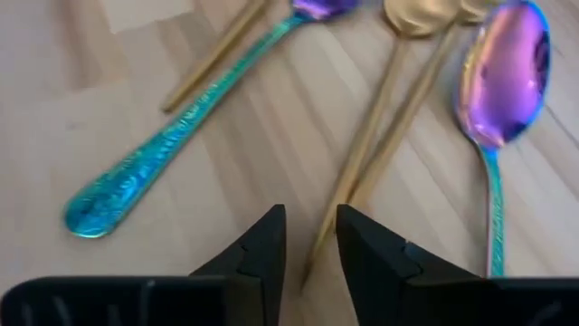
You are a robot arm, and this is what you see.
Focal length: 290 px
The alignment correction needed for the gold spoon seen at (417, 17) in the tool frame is 6cm to the right and 8cm up.
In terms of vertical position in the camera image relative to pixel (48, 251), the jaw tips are further up.
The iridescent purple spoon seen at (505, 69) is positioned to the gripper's right.
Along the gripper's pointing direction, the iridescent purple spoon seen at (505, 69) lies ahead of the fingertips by 4cm.
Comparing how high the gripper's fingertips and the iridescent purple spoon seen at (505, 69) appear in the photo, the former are lower.
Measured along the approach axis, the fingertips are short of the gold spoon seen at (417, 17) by 8cm.
